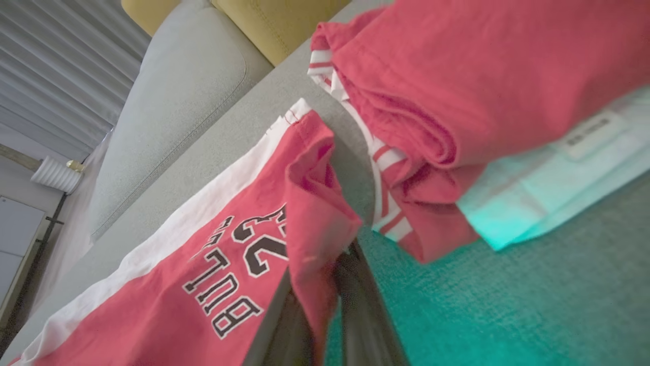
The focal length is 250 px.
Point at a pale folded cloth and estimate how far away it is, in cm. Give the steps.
Location: (558, 178)
Endpoints: (552, 143), (585, 208)
Apparent size = √((585 - 552)² + (208 - 143)²) = 73 px
Real size ≈ 2.6 cm
Distance from the camera = focal length × real size / apparent size = 250 × 2.6 / 73 = 8.9 cm
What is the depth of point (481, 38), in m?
0.099
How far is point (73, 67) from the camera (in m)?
2.605
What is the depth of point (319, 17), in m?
0.378
